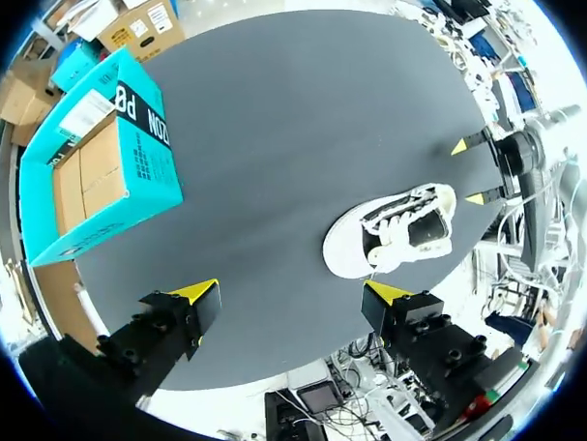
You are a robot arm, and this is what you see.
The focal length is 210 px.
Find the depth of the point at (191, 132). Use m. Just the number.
0.278
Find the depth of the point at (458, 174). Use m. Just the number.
0.348
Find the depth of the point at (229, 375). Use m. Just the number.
0.298
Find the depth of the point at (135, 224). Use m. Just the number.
0.270
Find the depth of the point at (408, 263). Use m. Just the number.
0.332
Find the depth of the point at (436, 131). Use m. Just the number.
0.337
